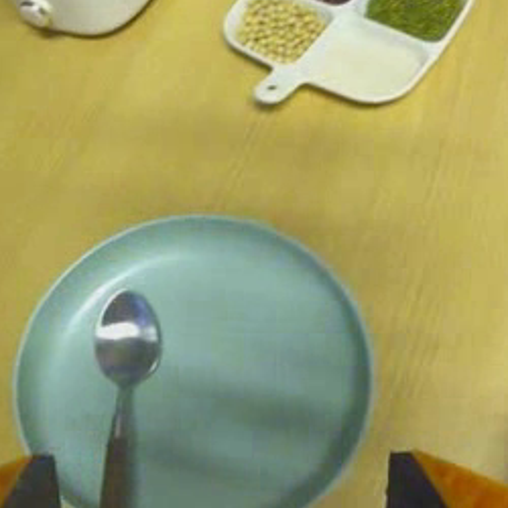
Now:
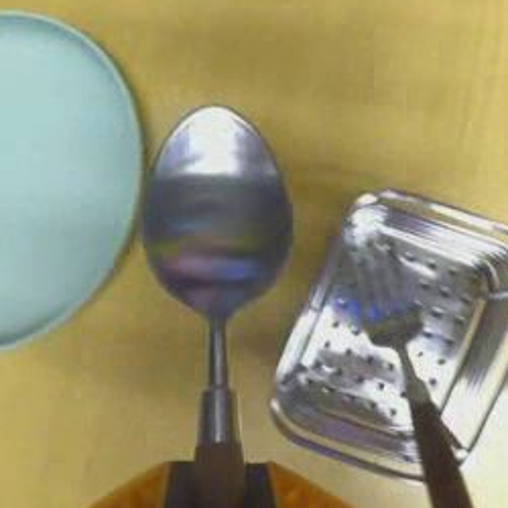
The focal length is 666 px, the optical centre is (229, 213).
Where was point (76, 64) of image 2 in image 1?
[307, 285]
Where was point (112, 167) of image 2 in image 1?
[339, 388]
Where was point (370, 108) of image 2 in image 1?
out of view
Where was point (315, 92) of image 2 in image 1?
out of view
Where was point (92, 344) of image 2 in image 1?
out of view
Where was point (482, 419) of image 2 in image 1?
out of view
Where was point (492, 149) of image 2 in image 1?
out of view
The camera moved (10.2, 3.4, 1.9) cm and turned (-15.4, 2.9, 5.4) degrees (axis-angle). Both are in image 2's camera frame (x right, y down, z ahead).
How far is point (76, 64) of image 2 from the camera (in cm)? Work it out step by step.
In image 1: (307, 285)
Lens distortion: too large to triangulate
Depth: about 35.5 cm
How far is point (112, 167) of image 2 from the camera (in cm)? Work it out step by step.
In image 1: (339, 388)
Lens distortion: too large to triangulate
Depth: about 34.3 cm
